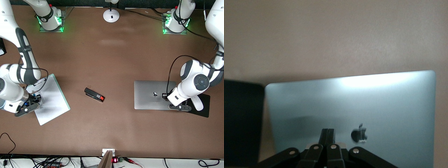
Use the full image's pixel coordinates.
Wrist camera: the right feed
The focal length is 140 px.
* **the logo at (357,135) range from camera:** 250 mm.
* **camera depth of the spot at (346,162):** 107 mm.
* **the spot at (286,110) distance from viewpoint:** 233 mm.
